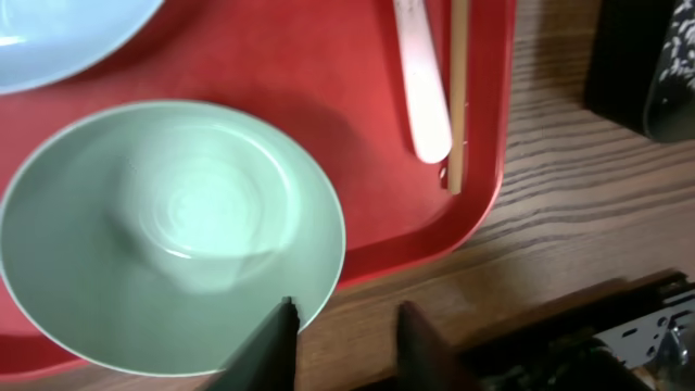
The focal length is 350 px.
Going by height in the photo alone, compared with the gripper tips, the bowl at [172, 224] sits higher.
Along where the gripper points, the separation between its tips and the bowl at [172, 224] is 8 cm.
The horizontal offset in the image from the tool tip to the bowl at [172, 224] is 9 cm to the left.
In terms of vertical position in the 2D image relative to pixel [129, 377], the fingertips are further up.
